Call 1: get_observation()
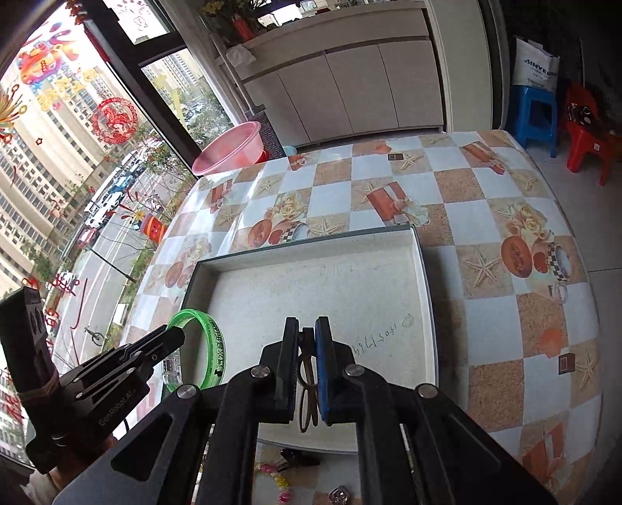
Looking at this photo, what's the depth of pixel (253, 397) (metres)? 0.064 metres.
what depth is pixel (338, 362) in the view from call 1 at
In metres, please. 0.084 metres.
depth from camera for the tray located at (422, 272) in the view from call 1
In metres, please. 0.201 metres.
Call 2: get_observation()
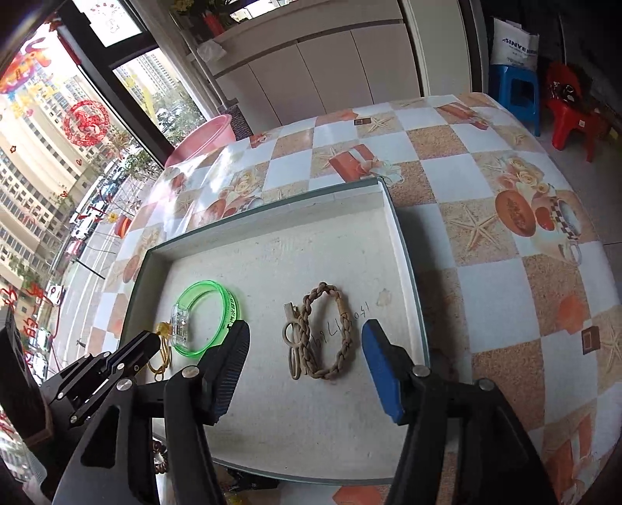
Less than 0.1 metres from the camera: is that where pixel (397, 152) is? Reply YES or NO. NO.
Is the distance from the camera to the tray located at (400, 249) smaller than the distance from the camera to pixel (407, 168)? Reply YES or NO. YES.
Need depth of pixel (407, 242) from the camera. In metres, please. 0.181 metres.
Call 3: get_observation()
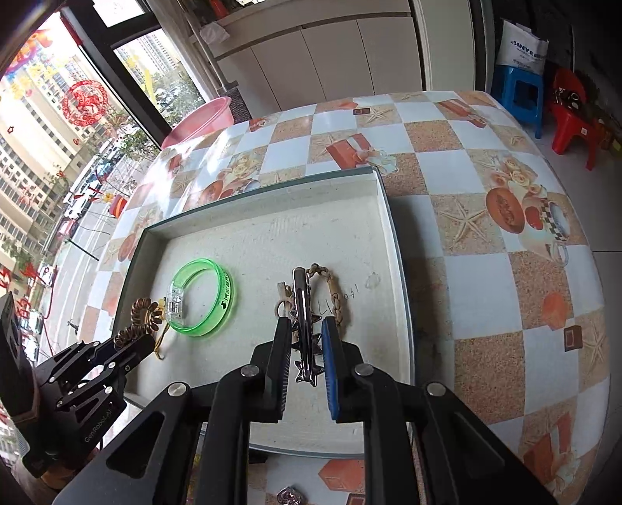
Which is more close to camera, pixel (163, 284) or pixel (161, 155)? Pixel (163, 284).
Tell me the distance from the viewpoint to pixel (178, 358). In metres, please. 0.196 metres.
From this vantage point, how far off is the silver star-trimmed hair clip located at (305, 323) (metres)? 0.131 metres.
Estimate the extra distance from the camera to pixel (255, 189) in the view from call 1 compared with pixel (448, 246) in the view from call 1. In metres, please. 0.202 metres.
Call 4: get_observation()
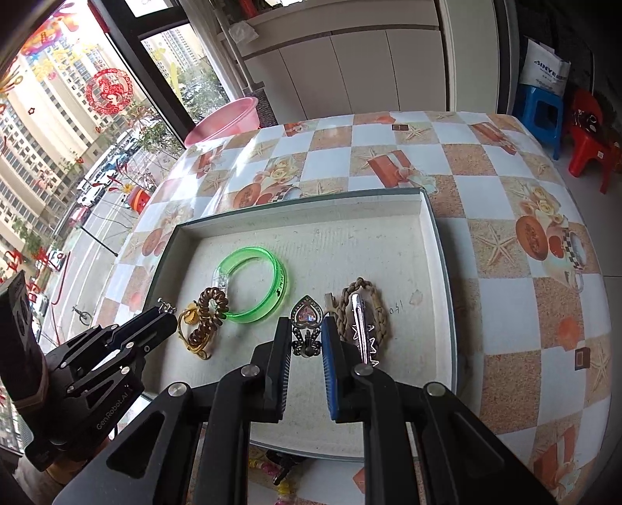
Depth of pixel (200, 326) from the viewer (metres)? 0.206 metres.
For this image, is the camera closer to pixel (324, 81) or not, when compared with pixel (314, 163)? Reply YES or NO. NO.
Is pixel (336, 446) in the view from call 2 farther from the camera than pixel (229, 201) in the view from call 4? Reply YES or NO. NO.
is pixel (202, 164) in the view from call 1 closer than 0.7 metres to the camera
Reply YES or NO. NO.
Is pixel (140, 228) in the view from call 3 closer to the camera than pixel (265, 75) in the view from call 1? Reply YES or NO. YES.
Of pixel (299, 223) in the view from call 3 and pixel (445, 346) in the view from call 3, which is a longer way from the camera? Pixel (299, 223) in the view from call 3.
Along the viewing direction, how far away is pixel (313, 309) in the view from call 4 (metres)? 0.128 metres.
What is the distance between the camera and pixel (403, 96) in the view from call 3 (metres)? 0.291 metres.
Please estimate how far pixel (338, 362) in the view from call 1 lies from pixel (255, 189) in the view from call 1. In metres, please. 0.409 metres.
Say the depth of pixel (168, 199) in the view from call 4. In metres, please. 0.378 metres.
